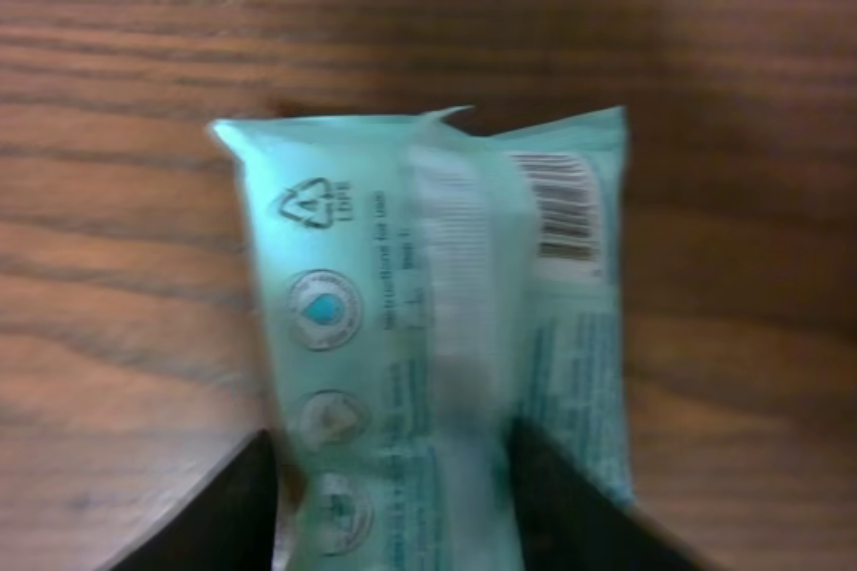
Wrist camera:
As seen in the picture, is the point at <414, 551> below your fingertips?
Yes.

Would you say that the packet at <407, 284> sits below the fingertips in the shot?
No.

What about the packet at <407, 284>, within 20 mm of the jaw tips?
No.

